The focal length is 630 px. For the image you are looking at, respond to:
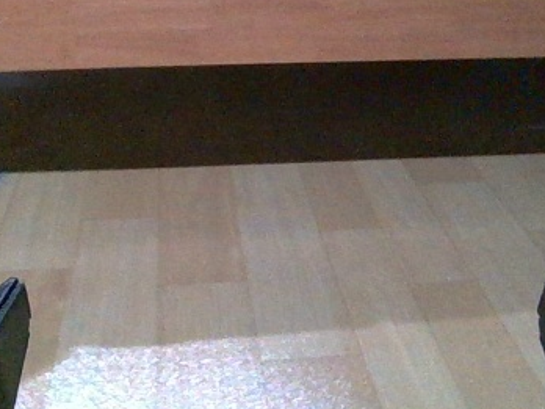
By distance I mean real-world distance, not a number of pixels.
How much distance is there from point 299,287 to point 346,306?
0.073 meters

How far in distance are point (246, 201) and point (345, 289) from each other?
0.247 meters

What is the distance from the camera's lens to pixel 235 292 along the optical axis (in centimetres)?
89.8

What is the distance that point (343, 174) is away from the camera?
1.140 metres

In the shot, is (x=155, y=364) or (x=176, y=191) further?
(x=176, y=191)

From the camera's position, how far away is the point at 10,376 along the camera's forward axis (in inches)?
3.60

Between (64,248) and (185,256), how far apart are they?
0.188m

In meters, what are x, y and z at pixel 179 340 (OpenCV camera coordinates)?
(-0.123, 0.178, 0.822)

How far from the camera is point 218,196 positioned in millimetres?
1075

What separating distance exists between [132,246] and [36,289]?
156 mm

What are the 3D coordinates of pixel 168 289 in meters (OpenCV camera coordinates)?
(-0.150, 0.121, 0.896)

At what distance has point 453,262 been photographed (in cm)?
96.9

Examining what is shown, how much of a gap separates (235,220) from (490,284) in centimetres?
39.8

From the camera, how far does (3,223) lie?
98.6cm

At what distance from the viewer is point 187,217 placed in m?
1.028

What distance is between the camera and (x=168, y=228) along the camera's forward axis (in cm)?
100.4

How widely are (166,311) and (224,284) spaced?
95 mm

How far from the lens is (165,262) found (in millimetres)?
941

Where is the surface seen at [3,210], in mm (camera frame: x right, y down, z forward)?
(-448, 11, 1012)
